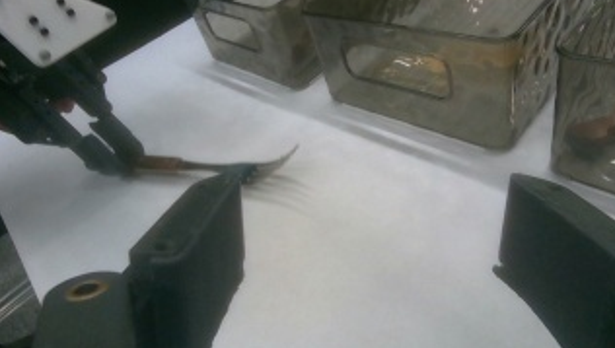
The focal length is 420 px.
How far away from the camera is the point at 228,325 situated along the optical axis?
22.2cm

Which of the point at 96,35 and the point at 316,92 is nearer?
the point at 96,35

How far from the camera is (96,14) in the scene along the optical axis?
0.259 metres

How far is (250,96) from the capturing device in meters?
0.386

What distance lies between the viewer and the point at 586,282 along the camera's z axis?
0.070 metres

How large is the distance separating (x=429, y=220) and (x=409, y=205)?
1.7cm

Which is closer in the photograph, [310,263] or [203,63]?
[310,263]

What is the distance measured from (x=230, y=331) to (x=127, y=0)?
3.598 feet

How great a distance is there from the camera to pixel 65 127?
303 millimetres

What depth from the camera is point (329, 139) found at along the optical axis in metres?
0.308

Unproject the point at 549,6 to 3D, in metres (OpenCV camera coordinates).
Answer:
(0.129, -0.089, 0.215)

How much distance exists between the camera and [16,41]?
0.241 m

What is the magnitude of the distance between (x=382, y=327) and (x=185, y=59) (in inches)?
15.38

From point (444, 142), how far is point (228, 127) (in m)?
0.180

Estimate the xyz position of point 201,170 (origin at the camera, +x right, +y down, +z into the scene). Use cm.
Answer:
(-8.0, -0.3, 32.7)

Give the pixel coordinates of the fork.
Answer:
[232, 170]

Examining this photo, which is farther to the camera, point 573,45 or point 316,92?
point 316,92

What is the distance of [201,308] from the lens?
0.242 feet
